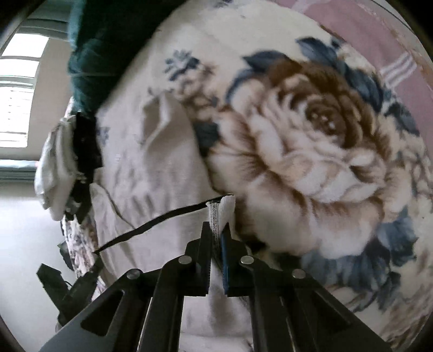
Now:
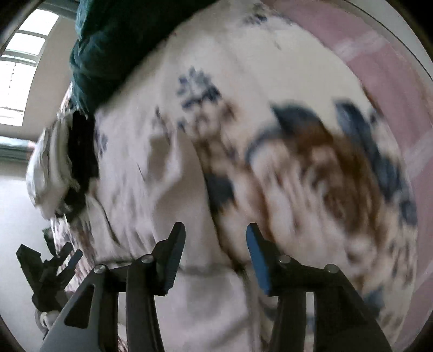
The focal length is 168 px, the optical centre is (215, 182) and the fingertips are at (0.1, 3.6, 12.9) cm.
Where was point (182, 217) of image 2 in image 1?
[172, 160]
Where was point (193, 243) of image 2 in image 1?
[182, 181]
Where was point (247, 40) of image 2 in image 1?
[218, 19]
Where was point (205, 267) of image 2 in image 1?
[197, 204]
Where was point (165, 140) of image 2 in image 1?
[155, 104]
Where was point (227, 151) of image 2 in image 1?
[210, 100]
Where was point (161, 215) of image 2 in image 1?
[153, 166]
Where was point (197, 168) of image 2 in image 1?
[184, 118]
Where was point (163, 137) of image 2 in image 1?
[153, 102]
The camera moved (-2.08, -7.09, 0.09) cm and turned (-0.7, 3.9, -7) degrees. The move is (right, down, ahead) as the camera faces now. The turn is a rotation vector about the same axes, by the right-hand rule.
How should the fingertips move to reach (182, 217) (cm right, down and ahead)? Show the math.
In image 1: (172, 160)
Lens distortion: small
With the camera's turn undone = (172, 160) rotated by (0.7, -3.9, 7) degrees = (163, 152)
Shift in y = 152 - 217 = -65 px
Pixels from centre = 152 - 182 = -30 px
Depth = (focal length × move down - pixels from centre × move ahead) / shift = (168 × (-7.09) - (-30) × 0.09) / (-65) = (-1191.12 - (-2.7)) / (-65) = -1188.42 / (-65) = 18.3 cm
Right of the camera ≈ -3.8 cm
Down from the camera ≈ 3.9 cm
From the fingertips = (right, down, depth) - fingertips = (-3.8, 3.9, 18.3) - (0.1, 3.6, 12.9) = (-3.9, 0.3, 5.4) cm
Between the fingers? no
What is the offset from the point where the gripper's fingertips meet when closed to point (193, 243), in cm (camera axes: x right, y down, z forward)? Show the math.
In image 1: (182, 181)
Lens distortion: small
With the camera's turn undone = (182, 181) rotated by (0.7, -3.9, 7) degrees = (170, 174)
Shift in y = 174 - 243 = -69 px
Pixels from centre = 174 - 182 = -8 px
Depth = (focal length × move down - pixels from centre × move ahead) / shift = (168 × (-7.09) - (-8) × 0.09) / (-69) = (-1191.12 - (-0.72)) / (-69) = -1190.4 / (-69) = 17.3 cm
Right of the camera ≈ -2.5 cm
Down from the camera ≈ 6.6 cm
From the fingertips = (right, down, depth) - fingertips = (-2.5, 6.6, 17.3) - (0.1, 3.6, 12.9) = (-2.6, 3.0, 4.4) cm
Between the fingers? no
